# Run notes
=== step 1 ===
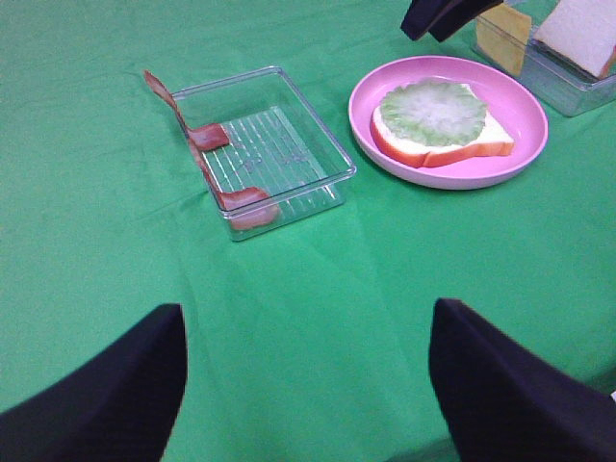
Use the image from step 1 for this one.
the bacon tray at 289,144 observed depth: 21 inches
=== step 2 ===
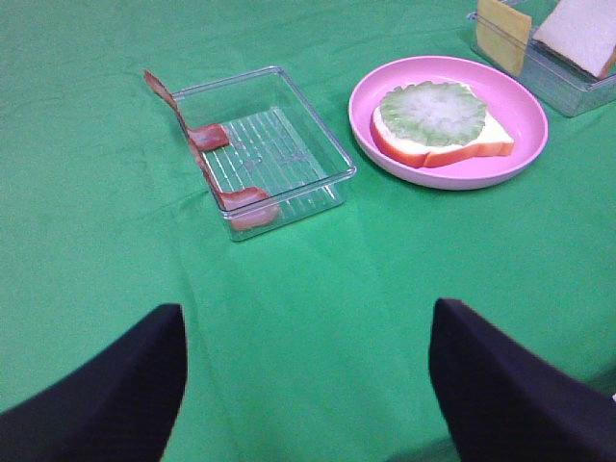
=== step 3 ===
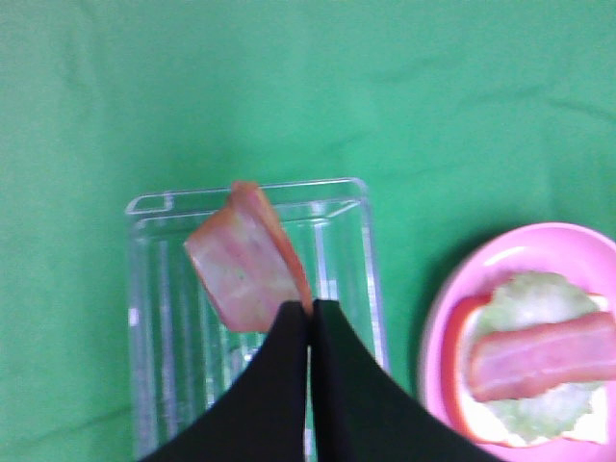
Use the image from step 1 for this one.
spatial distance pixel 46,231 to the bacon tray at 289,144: 10 inches
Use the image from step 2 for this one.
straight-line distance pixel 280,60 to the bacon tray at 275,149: 7 inches
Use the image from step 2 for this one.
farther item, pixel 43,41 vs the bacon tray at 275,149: pixel 43,41
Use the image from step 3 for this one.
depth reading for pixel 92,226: 11 inches
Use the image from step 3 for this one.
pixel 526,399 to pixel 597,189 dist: 8 inches
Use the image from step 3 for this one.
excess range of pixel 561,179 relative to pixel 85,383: 5 inches
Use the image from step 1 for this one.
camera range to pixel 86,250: 17 inches
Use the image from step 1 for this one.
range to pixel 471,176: 19 inches
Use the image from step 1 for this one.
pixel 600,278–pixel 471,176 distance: 6 inches
